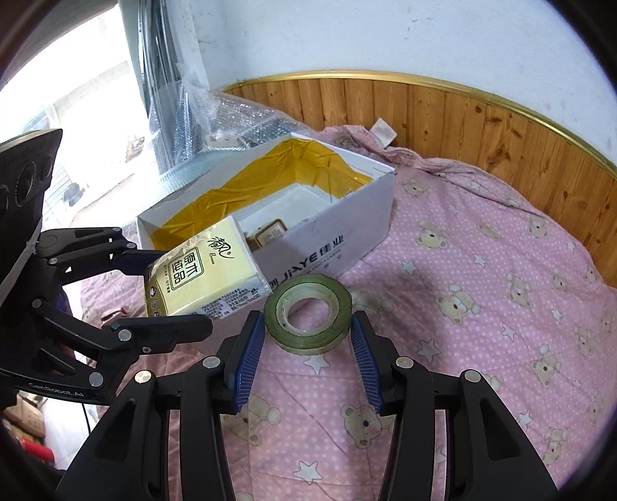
1. What's the camera depth reading for the point at [441, 269]?
Approximately 30.6 centimetres.
2. Distance of the tape roll at [309, 314] from camera < 60 centimetres? Write 1 for yes and 0 for no.
1
3. Find the depth of the box at [328, 235].
Approximately 24.8 centimetres.
4. whether the point at [452, 411] is farther from the viewer than the point at [185, 288]
Write 1 for yes and 0 for no.
0
5. Is the point at [463, 349] or is the point at [233, 200] the farther one from the camera?
The point at [233, 200].
6. What is the true 3D distance from the point at [290, 368] to the box at [328, 235]?
Approximately 15.2 centimetres.
7. Compute the depth of the point at [290, 368] in camera coordinates.
Approximately 24.4 centimetres.
8. Straight-line distance, the tape roll at [309, 314] to the point at [463, 349]?
Approximately 20.0 centimetres.
